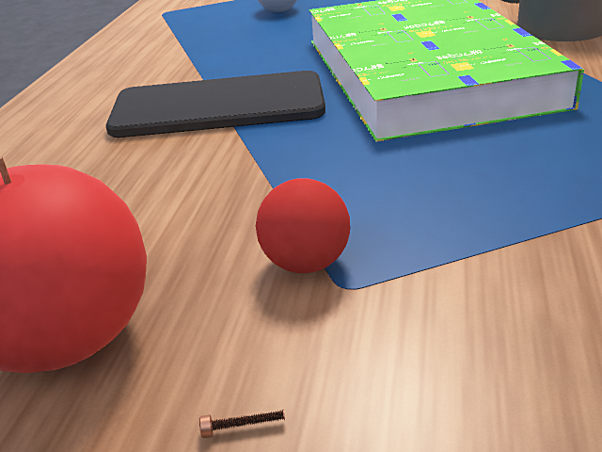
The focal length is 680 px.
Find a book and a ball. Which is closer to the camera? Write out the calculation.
Book: pixel (439, 66), depth ≈ 43.7 cm
Ball: pixel (303, 225), depth ≈ 28.6 cm
Depths: 28.6 < 43.7
Closer: ball
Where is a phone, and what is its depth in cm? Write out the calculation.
Location: (216, 104)
Endpoints: (110, 113), (321, 93)
Size in pixels = √((321 - 110)² + (113 - 93)²) = 212 px
Real size ≈ 14.5 cm
Distance = focal length · real size / size in pixels = 680 · 14.5 / 212 = 46.5 cm
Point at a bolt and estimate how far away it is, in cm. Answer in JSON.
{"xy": [227, 423], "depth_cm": 23.9}
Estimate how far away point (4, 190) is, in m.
0.24
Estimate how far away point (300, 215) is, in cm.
28.6
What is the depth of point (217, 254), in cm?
33.2
